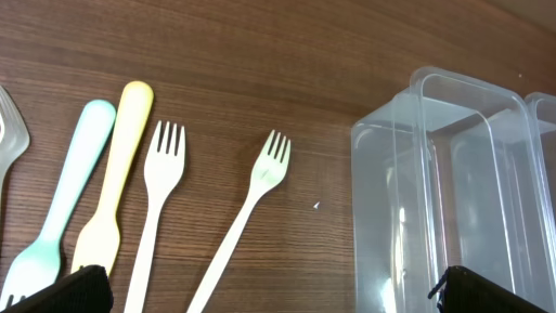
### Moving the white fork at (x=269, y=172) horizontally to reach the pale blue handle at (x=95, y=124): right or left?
left

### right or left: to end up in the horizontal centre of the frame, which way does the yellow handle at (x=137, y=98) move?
right

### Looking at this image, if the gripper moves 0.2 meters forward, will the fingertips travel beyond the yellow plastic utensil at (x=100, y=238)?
yes

